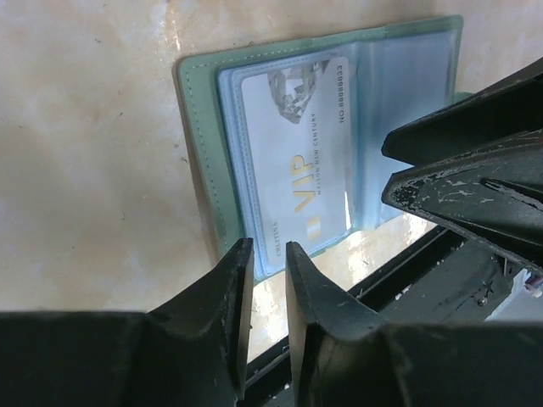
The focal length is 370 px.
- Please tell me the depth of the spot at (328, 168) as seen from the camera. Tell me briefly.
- From the lens, the spot at (328, 168) is about 17.4 centimetres away.
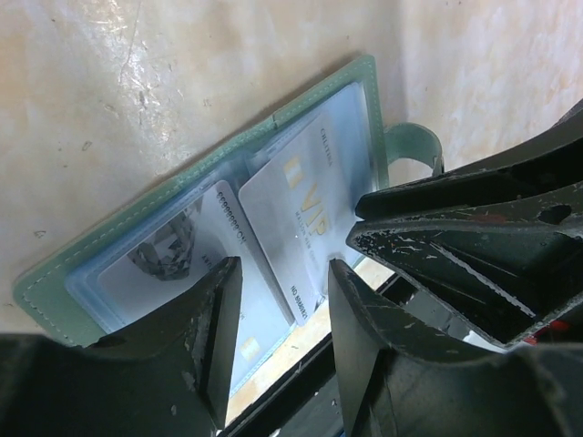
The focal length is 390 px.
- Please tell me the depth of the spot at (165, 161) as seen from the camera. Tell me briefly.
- From the lens, the spot at (165, 161) is about 12.9 centimetres away.
